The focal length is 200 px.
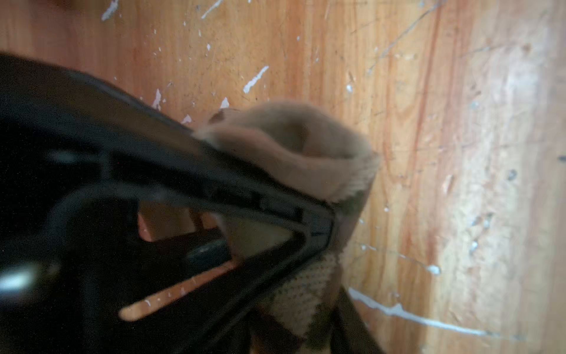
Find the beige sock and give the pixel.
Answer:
(294, 153)

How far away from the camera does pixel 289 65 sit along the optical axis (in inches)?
3.89

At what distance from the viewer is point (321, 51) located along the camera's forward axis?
0.091m

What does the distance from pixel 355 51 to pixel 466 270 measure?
9.3cm

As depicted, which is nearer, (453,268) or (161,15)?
(453,268)

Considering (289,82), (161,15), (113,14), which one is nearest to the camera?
(289,82)

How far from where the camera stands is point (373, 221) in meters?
0.089

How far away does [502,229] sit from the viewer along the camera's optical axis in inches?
2.76

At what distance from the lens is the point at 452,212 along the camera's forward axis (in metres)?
0.076

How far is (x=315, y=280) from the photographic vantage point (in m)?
0.067

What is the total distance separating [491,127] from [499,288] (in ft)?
0.180

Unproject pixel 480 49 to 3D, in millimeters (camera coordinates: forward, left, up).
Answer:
(68, -67, 39)

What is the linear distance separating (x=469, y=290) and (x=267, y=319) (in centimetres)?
7.7

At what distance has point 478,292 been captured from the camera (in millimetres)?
75

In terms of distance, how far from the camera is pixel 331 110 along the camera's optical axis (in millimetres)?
92

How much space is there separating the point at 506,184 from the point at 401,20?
67 mm

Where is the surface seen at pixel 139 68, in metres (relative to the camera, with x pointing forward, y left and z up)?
(0.152, 0.114, 0.074)

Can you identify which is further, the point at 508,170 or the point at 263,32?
the point at 263,32
